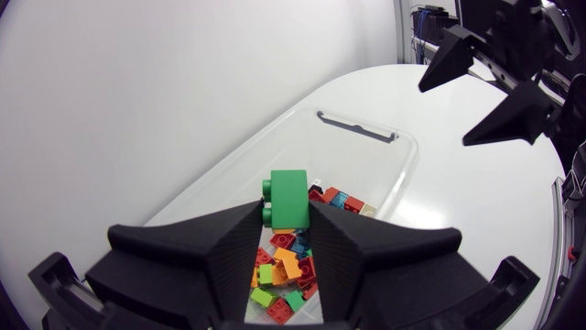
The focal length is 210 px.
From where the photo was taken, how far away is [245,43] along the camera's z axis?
1.635 ft

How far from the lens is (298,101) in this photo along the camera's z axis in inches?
28.44

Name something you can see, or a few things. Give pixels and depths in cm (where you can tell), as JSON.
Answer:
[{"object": "container", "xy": [403, 156]}, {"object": "green brick", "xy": [288, 196], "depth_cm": 10.3}]

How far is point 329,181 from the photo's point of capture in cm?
36.0

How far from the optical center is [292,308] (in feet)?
0.713

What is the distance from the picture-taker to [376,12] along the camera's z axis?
903 millimetres

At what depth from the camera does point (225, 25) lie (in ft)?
1.435

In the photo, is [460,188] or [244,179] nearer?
[244,179]

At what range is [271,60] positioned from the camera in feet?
1.898

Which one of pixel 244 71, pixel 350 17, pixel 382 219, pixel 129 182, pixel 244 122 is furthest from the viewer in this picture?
pixel 350 17

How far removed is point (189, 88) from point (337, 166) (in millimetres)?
371

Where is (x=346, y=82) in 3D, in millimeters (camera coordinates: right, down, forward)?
(236, -256, 735)

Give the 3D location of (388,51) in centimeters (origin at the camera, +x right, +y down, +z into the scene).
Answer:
(68.7, -64.4, 113.7)

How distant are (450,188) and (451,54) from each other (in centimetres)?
29.0

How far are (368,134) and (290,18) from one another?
50.9 centimetres

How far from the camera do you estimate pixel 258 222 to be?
0.306 feet

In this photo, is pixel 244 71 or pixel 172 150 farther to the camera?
pixel 244 71
